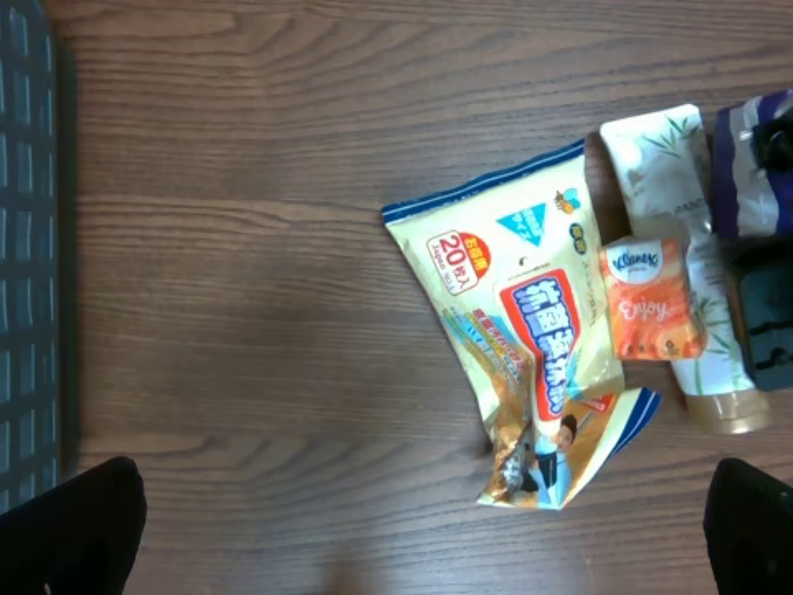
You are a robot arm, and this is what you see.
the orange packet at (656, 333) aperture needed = 1.9 in
